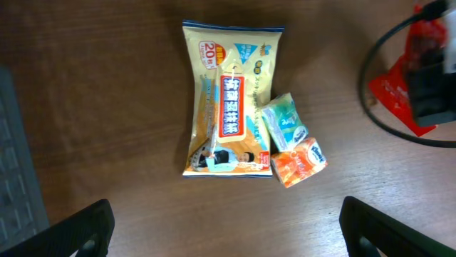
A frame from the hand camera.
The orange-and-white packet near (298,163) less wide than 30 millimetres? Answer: No.
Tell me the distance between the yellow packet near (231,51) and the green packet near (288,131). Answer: The distance is about 135 millimetres.
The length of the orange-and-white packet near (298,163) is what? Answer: I'd put the orange-and-white packet near (298,163) at 74 millimetres.
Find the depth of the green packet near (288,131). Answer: It's about 327 millimetres away.
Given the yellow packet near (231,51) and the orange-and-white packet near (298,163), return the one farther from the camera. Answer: It's the orange-and-white packet.
